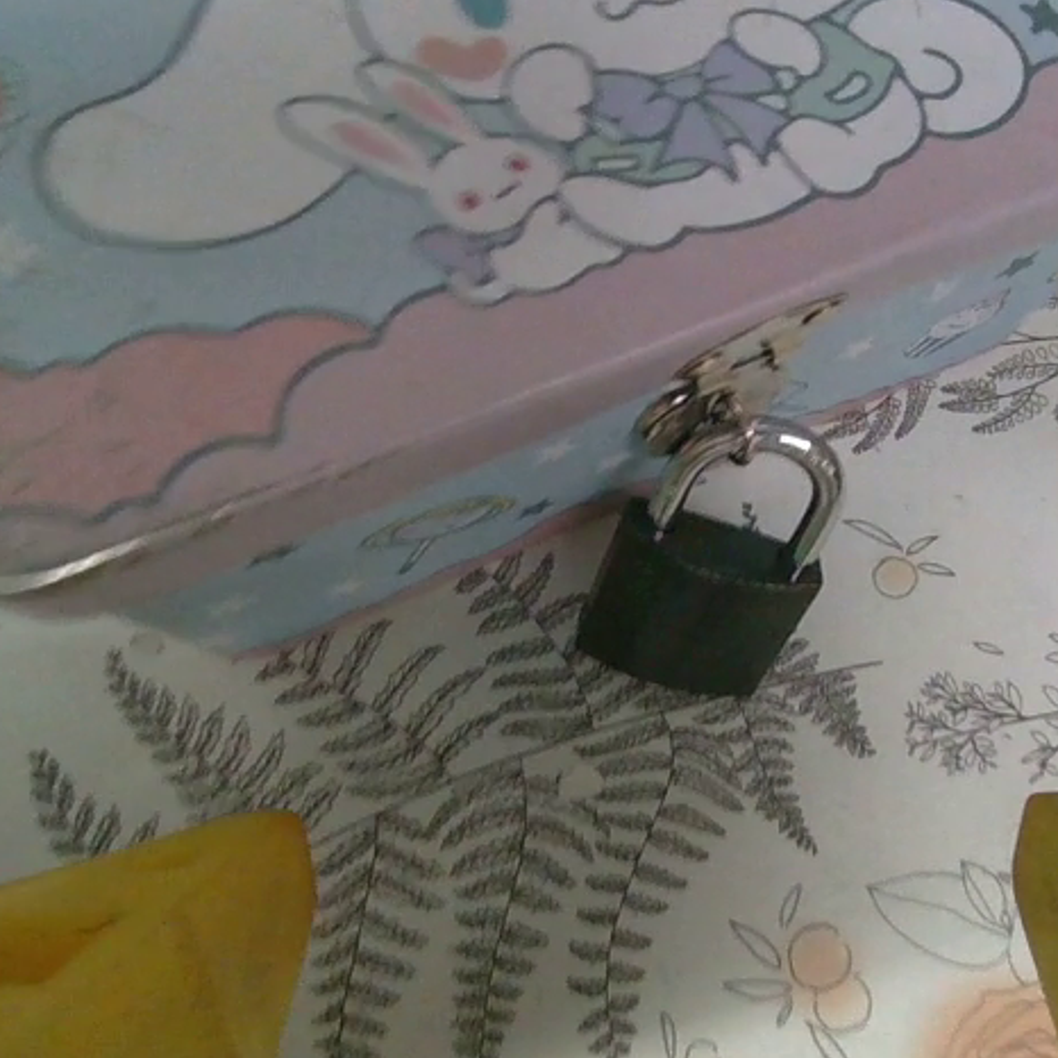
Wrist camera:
What does the padlock at pixel (695, 607) measure across? Give it in inches.
Answer:
Roughly 1.2 inches
At what distance from the camera does the padlock at pixel (695, 607) appear? Give it in inches.
Answer:
Roughly 5.3 inches
